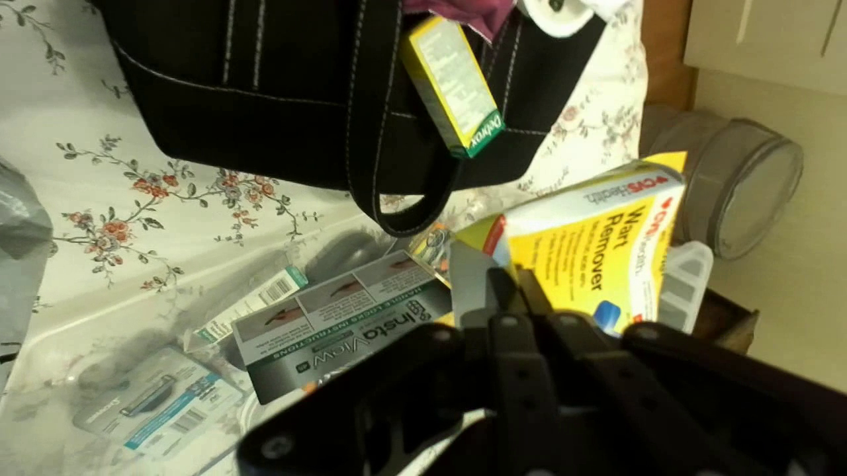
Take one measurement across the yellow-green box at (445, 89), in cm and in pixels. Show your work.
Real span ≈ 4.9 cm
Edges: (422, 102), (481, 72)
Apparent span = sqrt((481 - 422)^2 + (102 - 72)^2) = 66 px
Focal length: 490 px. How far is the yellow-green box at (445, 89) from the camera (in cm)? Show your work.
Distance from the camera = focal length * real span / apparent span = 490 * 4.9 / 66 = 36.4 cm
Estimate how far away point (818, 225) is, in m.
1.909
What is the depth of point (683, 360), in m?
0.110
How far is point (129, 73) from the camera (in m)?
0.255
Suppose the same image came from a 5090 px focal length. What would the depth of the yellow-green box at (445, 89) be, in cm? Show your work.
Distance from the camera = focal length * real span / apparent span = 5090 * 4.9 / 66 = 377.9 cm
